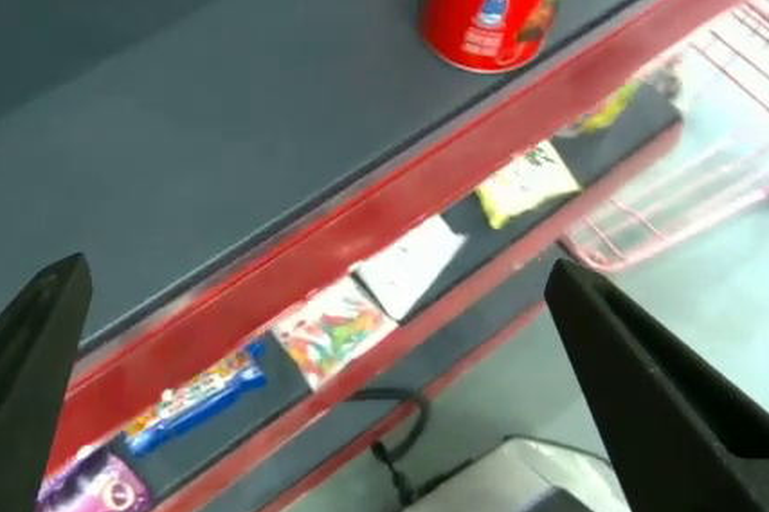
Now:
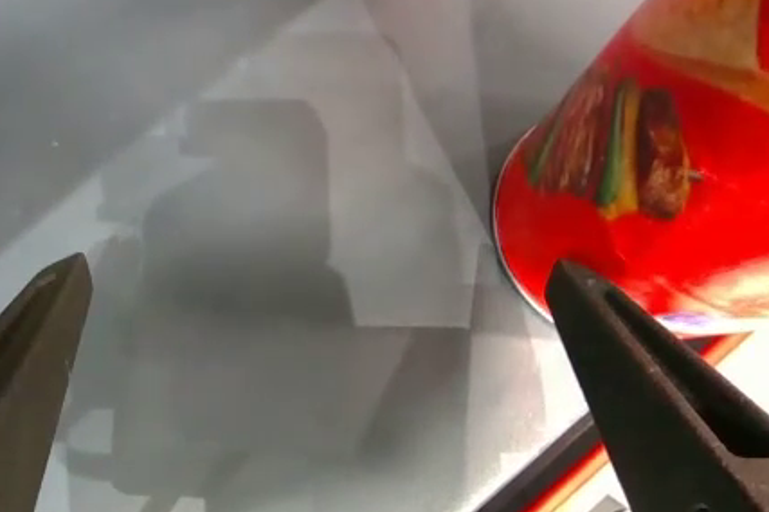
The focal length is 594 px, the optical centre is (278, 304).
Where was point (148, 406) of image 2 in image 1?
[271, 81]
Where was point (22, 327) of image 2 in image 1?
on the gripper
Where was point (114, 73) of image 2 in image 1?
out of view
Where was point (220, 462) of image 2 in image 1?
[308, 105]
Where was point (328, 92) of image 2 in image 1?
out of view
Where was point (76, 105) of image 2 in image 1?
out of view
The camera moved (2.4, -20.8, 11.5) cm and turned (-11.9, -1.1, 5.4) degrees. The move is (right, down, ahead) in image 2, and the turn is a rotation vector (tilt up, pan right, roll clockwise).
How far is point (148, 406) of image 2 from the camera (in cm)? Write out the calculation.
In image 1: (271, 81)
Lens distortion: small
Without the rotation = (271, 81) rotated by (11.9, 1.1, -5.4) degrees = (253, -72)
Disparity in y = -72 − 406 = -478 px
Pixels from centre = -72 − 304 = -376 px
Depth = (focal length × move down − pixels from centre × move ahead) ÷ disparity = (594 × (-20.8) − (-376) × 11.5) ÷ (-478) = (-12355.2 − (-4324)) ÷ (-478) = -8031.2 ÷ (-478) = 16.8 cm
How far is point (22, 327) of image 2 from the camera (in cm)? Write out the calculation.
In image 1: it moves with the camera, so can't triangulate
Depth ≈ 10.2 cm
